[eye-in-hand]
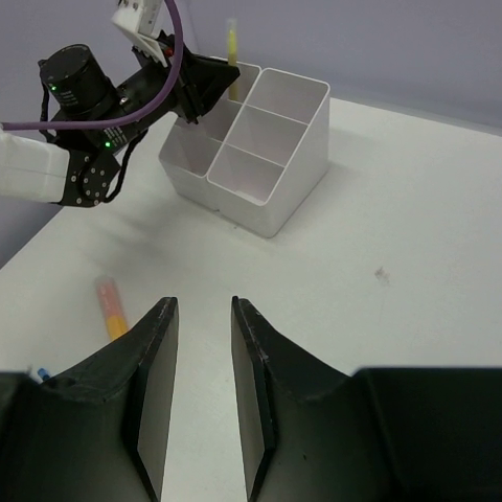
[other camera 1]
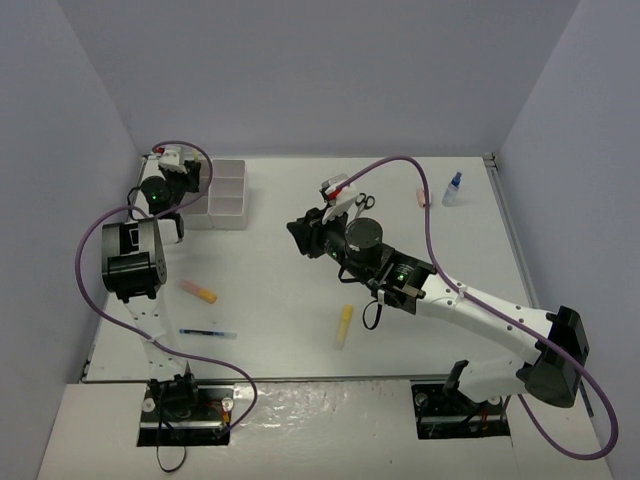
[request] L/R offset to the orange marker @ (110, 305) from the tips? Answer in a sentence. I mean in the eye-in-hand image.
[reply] Taken left-right from the claw, the orange marker @ (110, 305) is located 120 mm to the left.
